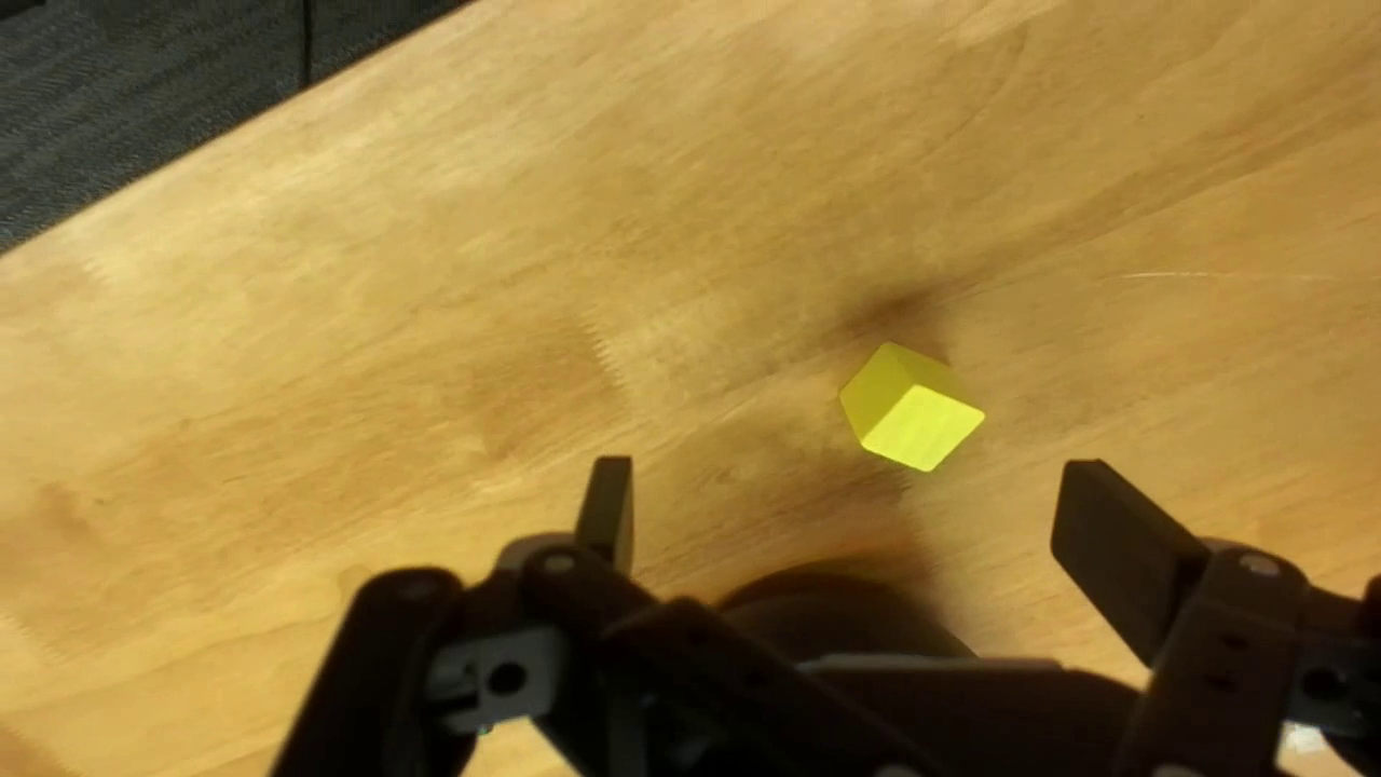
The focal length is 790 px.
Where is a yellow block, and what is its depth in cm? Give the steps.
Location: (913, 419)
Endpoints: (864, 366), (950, 451)
Span in the image = √((950 − 864)² + (451 − 366)²) = 121 px
Real span ≈ 4.2 cm
Distance from the camera = focal length × real span / span in the image = 790 × 4.2 / 121 = 27.4 cm
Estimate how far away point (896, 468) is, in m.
0.316
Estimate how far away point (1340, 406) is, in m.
0.314
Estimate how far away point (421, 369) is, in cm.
28.2
